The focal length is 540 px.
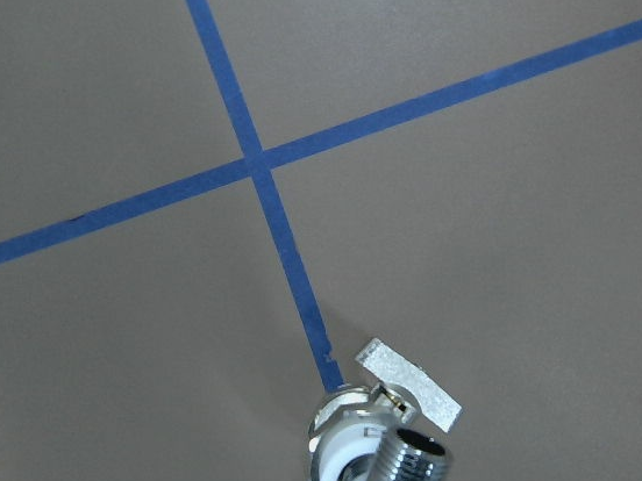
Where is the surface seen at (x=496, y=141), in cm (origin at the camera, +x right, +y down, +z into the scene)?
(8.8, -5.0, 26.8)

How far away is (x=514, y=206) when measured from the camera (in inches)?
10.45

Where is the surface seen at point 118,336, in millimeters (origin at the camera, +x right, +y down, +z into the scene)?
(-99, 47, 266)

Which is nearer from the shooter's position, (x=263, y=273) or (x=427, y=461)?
(x=427, y=461)

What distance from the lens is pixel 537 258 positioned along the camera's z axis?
10.38 inches

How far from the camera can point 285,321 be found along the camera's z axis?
0.265 metres

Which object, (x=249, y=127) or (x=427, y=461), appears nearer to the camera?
(x=427, y=461)

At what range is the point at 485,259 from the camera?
264mm

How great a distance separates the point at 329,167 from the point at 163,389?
13.7cm

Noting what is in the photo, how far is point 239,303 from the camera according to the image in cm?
26.6

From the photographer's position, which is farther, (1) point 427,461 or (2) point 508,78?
(2) point 508,78

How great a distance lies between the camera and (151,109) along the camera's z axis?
27.2cm

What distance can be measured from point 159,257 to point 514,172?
182 millimetres

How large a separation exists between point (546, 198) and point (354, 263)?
4.00 inches

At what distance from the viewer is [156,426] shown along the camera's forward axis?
263 mm

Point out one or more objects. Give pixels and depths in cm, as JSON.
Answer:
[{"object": "white PPR valve", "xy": [337, 447], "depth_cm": 18.0}, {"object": "pipe", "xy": [412, 471], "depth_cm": 13.0}]

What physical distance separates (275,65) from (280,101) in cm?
1.9

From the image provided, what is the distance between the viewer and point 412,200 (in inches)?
10.51
